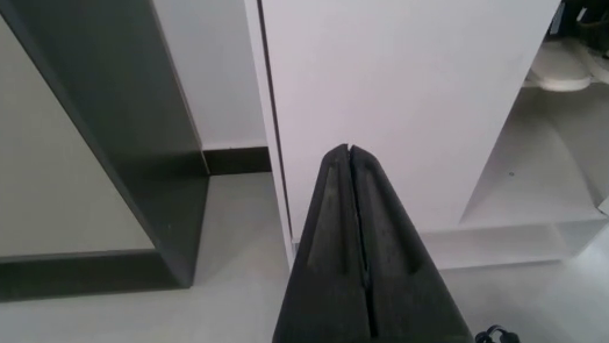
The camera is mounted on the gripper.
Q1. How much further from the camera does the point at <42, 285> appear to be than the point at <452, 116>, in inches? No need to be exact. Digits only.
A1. 8

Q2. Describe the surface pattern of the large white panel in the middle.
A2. Plain, with no pattern

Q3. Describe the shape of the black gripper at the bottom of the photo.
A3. Long and tapered, narrowing toward the tip

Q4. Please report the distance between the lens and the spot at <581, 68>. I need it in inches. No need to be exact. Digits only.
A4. 13

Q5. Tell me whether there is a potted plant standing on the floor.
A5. No, there is no potted plant on the floor.

